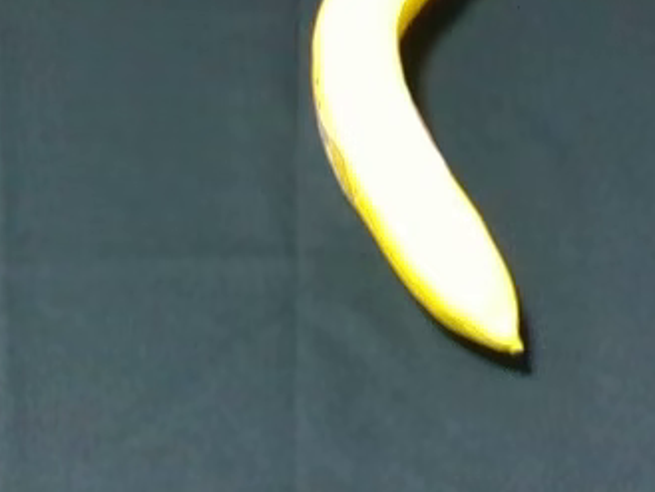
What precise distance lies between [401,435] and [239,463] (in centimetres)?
5.2

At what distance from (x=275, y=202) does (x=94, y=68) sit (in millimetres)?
96

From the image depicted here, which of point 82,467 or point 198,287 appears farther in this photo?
point 198,287

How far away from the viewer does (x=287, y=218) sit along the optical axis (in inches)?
17.10

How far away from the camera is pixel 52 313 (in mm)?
415

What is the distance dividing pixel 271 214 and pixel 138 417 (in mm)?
90

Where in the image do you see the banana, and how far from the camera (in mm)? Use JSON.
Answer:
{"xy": [399, 138], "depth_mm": 409}

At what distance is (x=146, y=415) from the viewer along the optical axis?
0.39 m

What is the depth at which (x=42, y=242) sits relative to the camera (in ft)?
1.42

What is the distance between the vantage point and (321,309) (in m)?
0.41

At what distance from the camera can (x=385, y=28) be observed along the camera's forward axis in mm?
437

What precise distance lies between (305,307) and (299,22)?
13.1cm

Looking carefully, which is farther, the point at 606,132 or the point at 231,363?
the point at 606,132

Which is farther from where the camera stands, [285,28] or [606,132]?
[285,28]

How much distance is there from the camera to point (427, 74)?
46.9 centimetres

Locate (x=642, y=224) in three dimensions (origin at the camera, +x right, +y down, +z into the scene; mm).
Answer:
(110, -8, 428)

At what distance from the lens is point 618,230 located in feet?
1.40

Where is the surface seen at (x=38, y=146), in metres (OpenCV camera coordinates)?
(-0.108, -0.037, 0.455)
